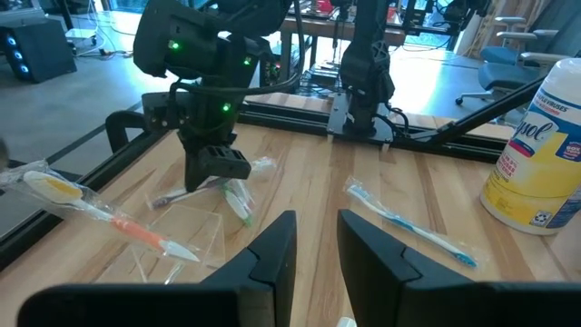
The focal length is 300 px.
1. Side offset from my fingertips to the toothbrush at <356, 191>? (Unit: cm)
8.5 centimeters to the right
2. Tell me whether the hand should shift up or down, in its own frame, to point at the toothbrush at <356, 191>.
down
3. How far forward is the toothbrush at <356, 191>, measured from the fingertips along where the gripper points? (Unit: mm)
about 309 millimeters
